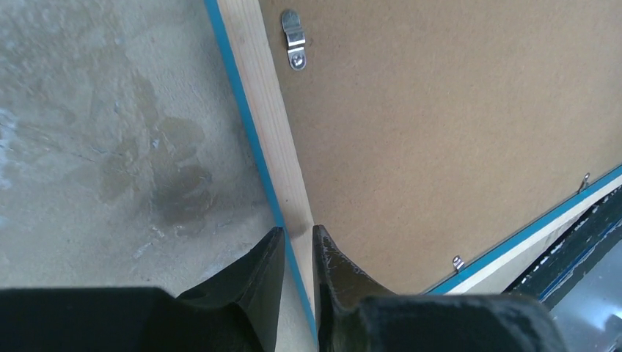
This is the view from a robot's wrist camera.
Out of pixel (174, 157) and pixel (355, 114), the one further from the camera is pixel (355, 114).
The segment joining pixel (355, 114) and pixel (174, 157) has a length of 9.3 centimetres.
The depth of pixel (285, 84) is 14.6 centimetres.
